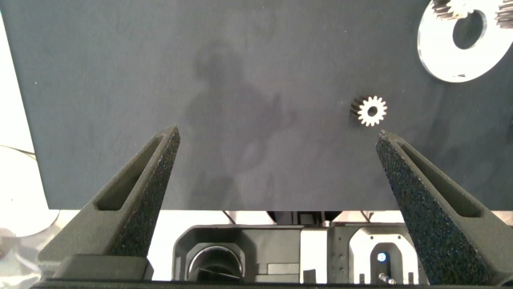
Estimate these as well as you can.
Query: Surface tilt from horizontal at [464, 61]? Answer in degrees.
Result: Approximately 5°
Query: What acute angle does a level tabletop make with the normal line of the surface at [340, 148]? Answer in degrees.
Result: Approximately 90°
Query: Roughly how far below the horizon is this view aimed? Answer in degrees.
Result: Approximately 69°
